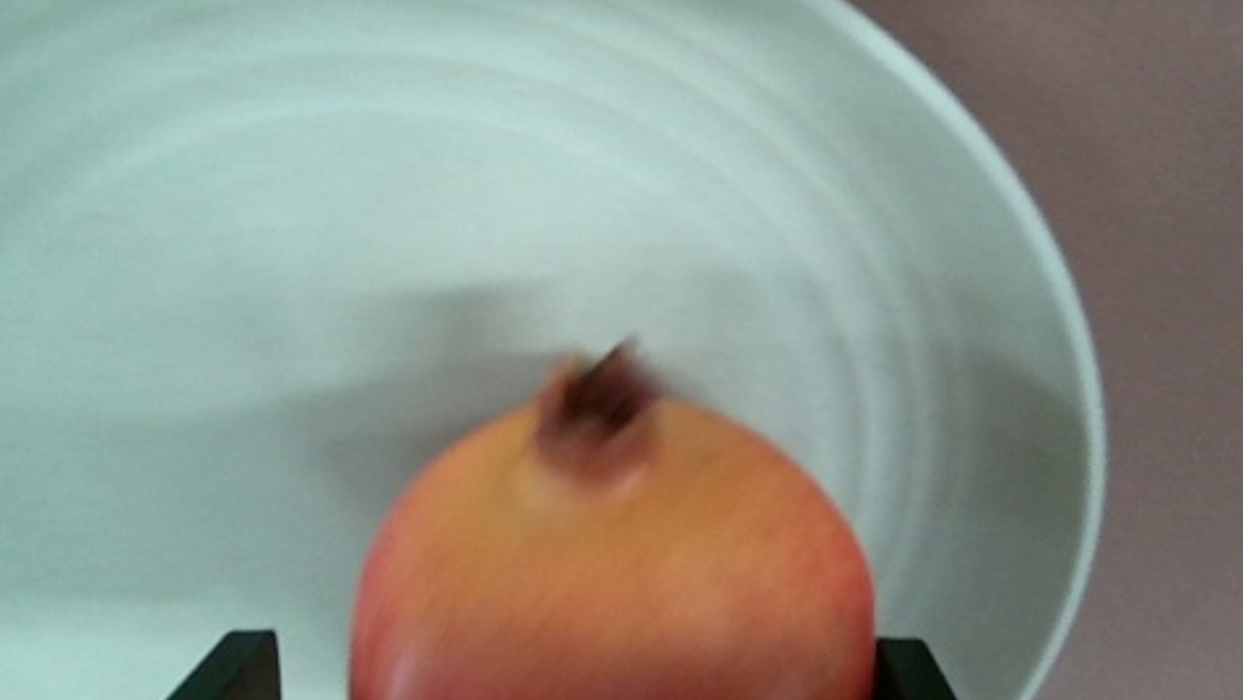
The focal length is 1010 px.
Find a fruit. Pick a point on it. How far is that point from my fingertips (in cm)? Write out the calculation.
Where the fingertips would meet: pixel (585, 659), depth ≈ 16.4 cm
Fruit: pixel (612, 638), depth ≈ 12.7 cm
Ahead = object depth - fingertip depth = 12.7 - 16.4 = -3.7 cm
Right of the fingertips ≈ 0.6 cm
Down from the fingertips ≈ -1.6 cm
Total distance = √(ahead² + right² + down²) = √((-3.7)² + 0.6² + (-1.6)²) = 4.1 cm
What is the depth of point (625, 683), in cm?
12.5
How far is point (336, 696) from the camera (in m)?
0.19
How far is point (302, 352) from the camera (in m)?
0.16
